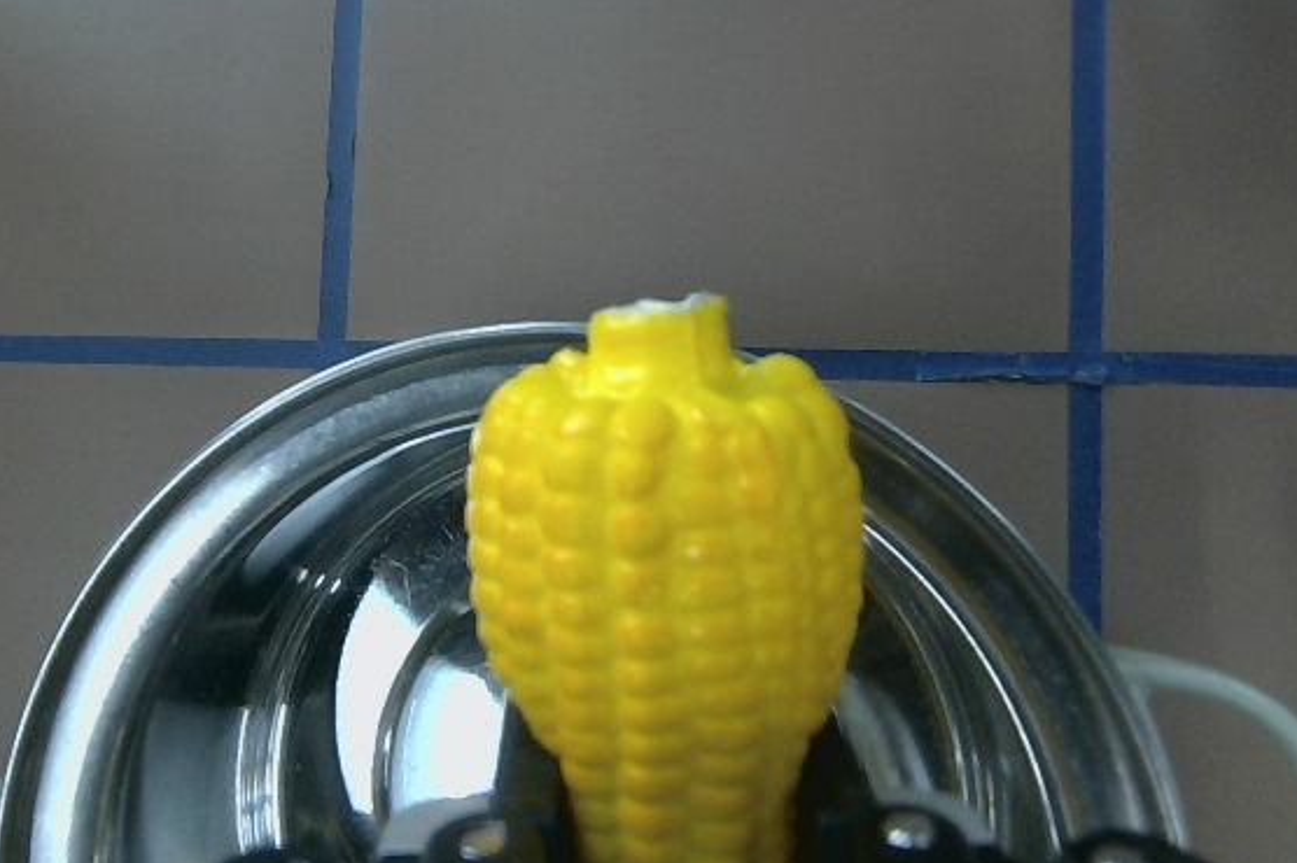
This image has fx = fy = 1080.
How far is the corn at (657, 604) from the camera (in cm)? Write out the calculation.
Physical size ≈ 5.0 cm
Edges: (474, 604), (859, 604)
Apparent size = 859 - 474 = 385 px
Depth = focal length * physical size / apparent size = 1080 * 5.0 / 385 = 14.0 cm
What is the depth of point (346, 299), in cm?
36.9
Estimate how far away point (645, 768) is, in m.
0.134
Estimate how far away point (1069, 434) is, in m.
0.331
